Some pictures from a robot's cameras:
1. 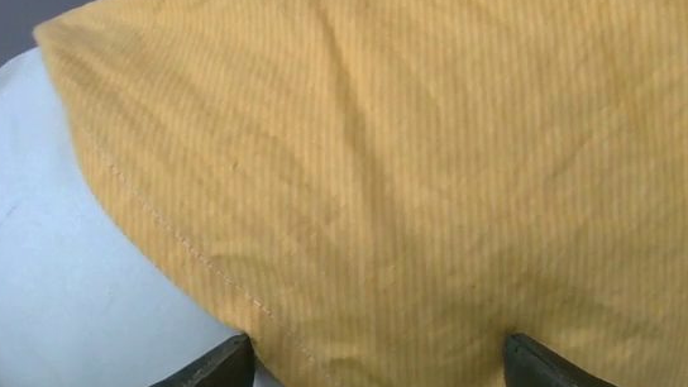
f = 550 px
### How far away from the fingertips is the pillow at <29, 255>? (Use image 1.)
11.2 cm.

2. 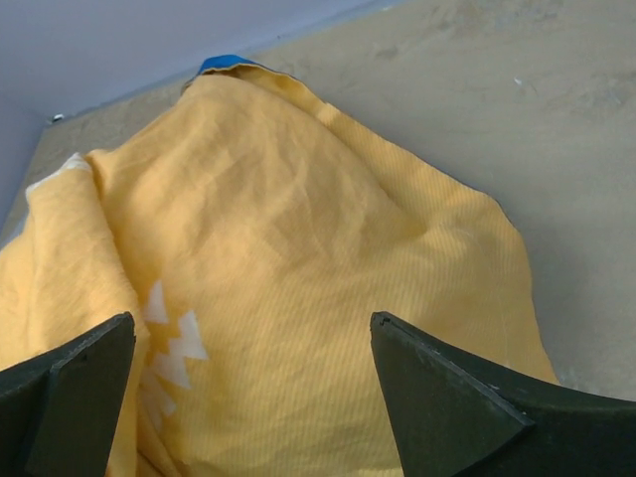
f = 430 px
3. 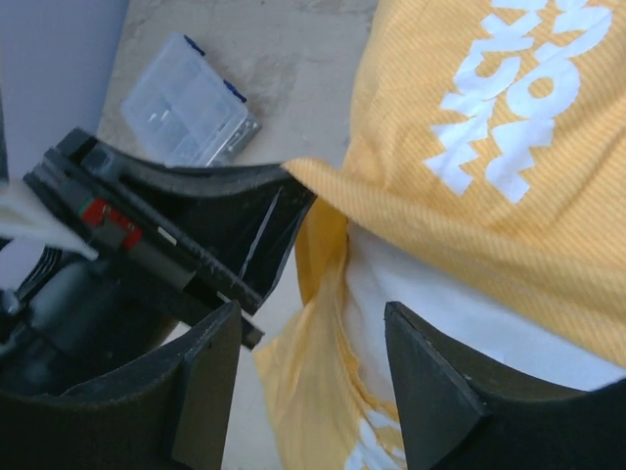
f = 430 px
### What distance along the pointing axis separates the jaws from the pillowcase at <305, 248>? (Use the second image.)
Looks like 6.6 cm.

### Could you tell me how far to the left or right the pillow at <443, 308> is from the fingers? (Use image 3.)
Estimate: 5.4 cm right.

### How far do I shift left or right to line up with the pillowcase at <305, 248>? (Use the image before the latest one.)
Best guess: 2.6 cm right.

